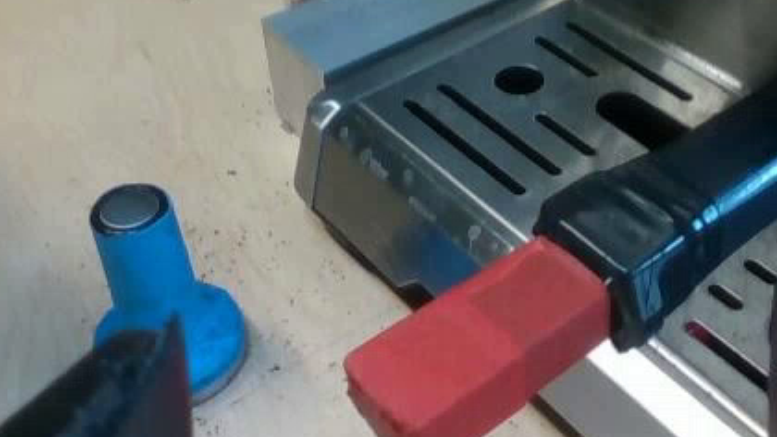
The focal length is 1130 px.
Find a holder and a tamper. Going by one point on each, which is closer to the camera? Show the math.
Holder: pixel (750, 169), depth ≈ 22.6 cm
Tamper: pixel (163, 297), depth ≈ 36.3 cm
Comparison: 22.6 < 36.3
Answer: holder
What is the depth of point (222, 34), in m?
0.554
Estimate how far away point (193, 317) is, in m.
0.377
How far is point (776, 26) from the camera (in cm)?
39.3
